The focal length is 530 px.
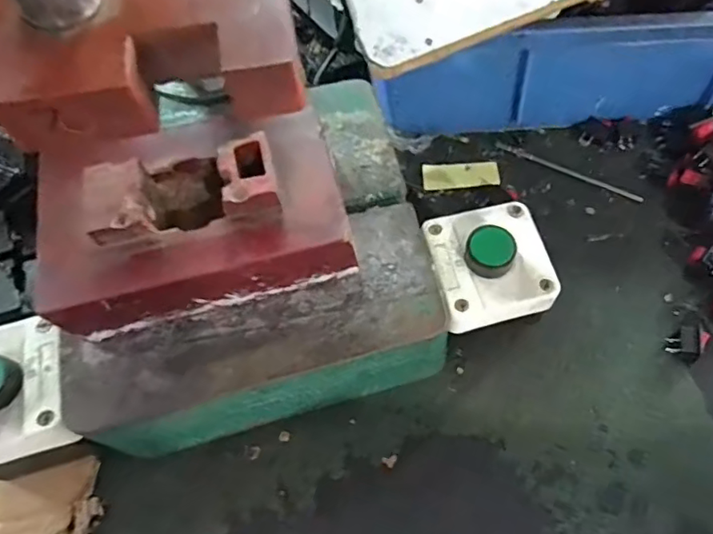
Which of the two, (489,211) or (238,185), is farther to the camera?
(489,211)

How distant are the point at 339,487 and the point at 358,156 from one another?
19.8 cm

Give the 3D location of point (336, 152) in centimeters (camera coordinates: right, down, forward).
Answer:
(-0.9, -6.9, 34.0)

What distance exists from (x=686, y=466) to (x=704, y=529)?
36 mm

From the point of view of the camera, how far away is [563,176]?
0.393m

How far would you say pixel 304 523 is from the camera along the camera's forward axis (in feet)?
0.989

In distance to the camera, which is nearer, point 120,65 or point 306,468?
point 120,65

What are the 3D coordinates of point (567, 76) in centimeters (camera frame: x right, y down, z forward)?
(14.8, -13.2, 36.2)

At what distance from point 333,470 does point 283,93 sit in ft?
0.710

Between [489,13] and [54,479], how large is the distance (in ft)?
1.125

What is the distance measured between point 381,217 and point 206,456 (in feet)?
0.577

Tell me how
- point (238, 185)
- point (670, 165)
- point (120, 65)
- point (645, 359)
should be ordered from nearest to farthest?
point (120, 65)
point (238, 185)
point (645, 359)
point (670, 165)

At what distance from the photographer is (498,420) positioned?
0.311 m

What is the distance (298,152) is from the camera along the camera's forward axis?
0.296 meters

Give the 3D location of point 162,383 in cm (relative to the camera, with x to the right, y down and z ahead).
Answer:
(-9.3, 5.9, 28.3)

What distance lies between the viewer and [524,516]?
11.21 inches

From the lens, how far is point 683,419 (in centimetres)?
29.5

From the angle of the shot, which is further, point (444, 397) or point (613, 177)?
point (613, 177)

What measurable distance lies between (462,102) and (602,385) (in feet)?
0.744

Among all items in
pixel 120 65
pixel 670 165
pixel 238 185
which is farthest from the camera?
pixel 670 165

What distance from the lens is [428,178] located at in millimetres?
404

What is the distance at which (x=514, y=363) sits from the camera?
326 mm

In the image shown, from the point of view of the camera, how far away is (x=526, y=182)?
39.3 cm
